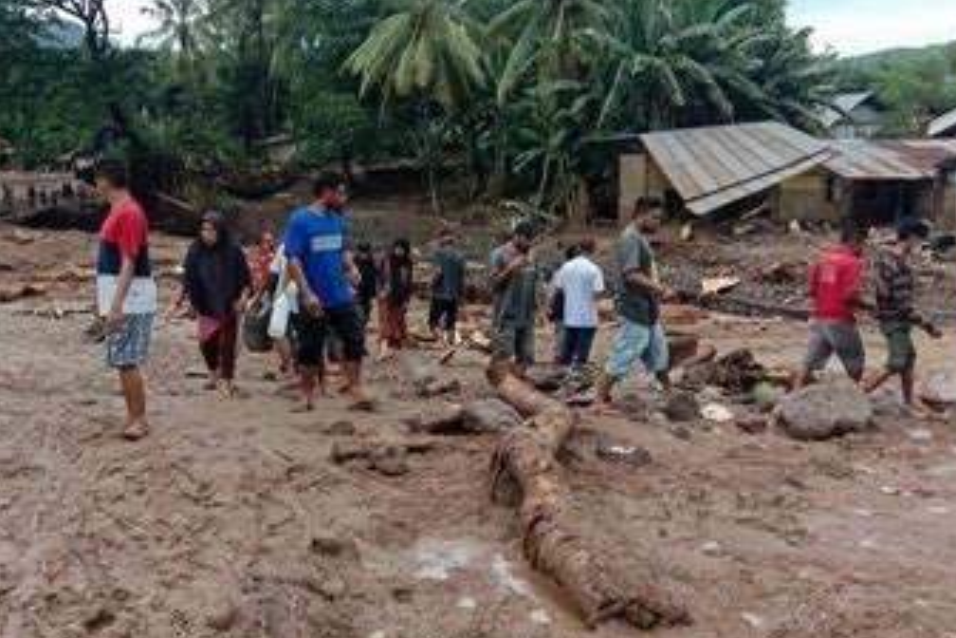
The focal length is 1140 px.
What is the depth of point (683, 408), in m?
7.803
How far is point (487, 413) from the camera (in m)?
6.738
